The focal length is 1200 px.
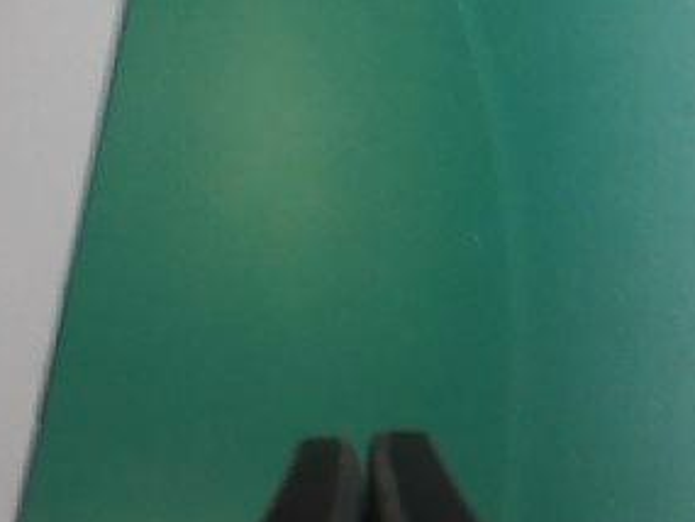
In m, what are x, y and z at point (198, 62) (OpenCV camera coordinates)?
(-0.068, -0.091, 0.549)

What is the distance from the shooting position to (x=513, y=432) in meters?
0.45

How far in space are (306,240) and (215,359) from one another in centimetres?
6.1

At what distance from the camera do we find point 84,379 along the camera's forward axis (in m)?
0.51

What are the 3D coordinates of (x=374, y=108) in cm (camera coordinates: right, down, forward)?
(1.2, -6.6, 51.4)

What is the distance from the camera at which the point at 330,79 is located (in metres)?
0.53

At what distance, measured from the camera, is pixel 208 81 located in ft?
1.78

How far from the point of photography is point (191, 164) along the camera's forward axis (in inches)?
20.88

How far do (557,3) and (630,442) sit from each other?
189mm

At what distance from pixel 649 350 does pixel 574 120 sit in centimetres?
10.0

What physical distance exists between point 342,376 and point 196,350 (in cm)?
6.5

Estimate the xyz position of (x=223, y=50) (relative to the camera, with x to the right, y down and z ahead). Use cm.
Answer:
(-5.7, -9.7, 54.8)

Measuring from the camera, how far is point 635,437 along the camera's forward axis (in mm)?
435

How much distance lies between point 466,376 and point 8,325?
1.15 m

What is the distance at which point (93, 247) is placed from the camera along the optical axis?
1.735 ft

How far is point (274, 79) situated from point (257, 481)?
178mm

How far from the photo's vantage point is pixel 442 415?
0.46 m

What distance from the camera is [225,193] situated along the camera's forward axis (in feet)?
1.71
